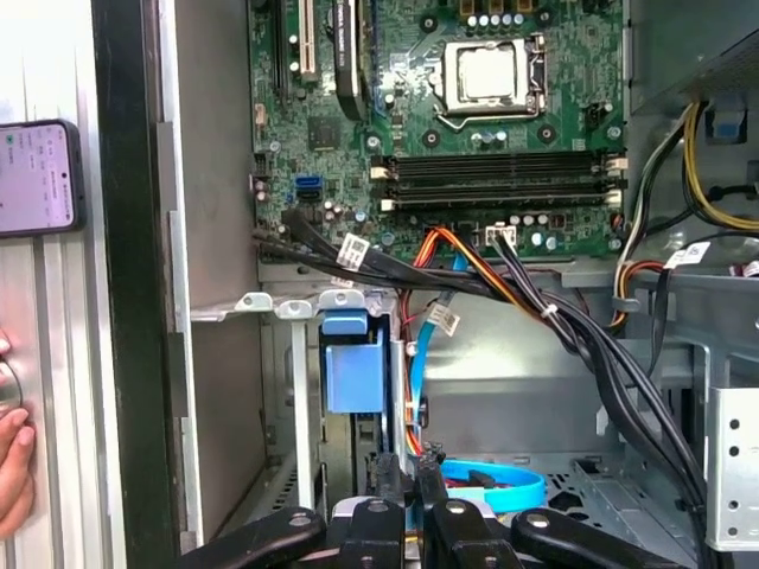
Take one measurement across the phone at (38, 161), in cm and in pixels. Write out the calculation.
Physical span: about 7.9 cm
Opposite edges: (36, 121), (44, 234)
Apparent span = sqrt((44 - 36)^2 + (234 - 121)^2) = 113 px
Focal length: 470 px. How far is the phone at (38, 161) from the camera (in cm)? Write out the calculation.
Depth = focal length * physical span / apparent span = 470 * 7.9 / 113 = 32.9 cm
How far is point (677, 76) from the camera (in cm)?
25.7
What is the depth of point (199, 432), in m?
0.226
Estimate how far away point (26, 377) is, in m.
0.356
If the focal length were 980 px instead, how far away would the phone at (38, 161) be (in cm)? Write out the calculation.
Depth = focal length * physical span / apparent span = 980 * 7.9 / 113 = 68.5 cm
